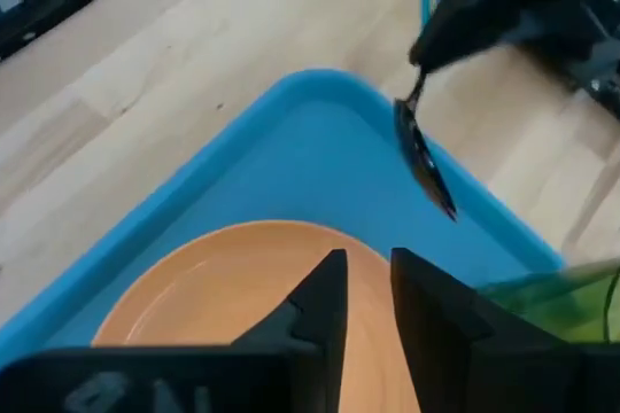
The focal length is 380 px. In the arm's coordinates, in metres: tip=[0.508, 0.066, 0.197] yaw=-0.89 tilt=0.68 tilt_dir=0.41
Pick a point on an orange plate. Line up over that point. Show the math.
Orange plate: at (211, 288)
Where the gripper would land: (297, 300)
Gap right in the picture ~ -0.066 m
Gap up in the picture ~ 0.007 m
Picture right, in the arm's axes = (cos(yaw), sin(yaw)) = (cos(-0.89), sin(-0.89)) = (0.629, -0.777)
Picture up, in the arm's axes = (-sin(yaw), cos(yaw)) = (0.777, 0.629)
Move = gap right * picture right + gap up * picture up = -0.066 * (0.629, -0.777) + 0.007 * (0.777, 0.629) = (-0.036, 0.056) m
New position = tip + move = (0.508, 0.066) + (-0.036, 0.056) = (0.472, 0.122) m
Length of the move = sqrt((-0.036)**2 + 0.056**2) = 0.067 m
Lined up already (within 0.02 m)? 0.067 >= 0.02, so no
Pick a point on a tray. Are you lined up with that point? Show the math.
Tray: at (303, 161)
Where the gripper would land: (297, 300)
Gap right in the picture ~ 0.000 m
Gap up in the picture ~ 0.119 m
Picture right, in the arm's axes = (cos(yaw), sin(yaw)) = (cos(-0.89), sin(-0.89)) = (0.629, -0.777)
Picture up, in the arm's axes = (-sin(yaw), cos(yaw)) = (0.777, 0.629)
Move = gap right * picture right + gap up * picture up = 0.000 * (0.629, -0.777) + 0.119 * (0.777, 0.629) = (0.092, 0.075) m
New position = tip + move = (0.508, 0.066) + (0.092, 0.075) = (0.600, 0.141) m
Length of the move = sqrt(0.092**2 + 0.075**2) = 0.119 m
Lined up (within 0.02 m)? 0.119 >= 0.02, so no
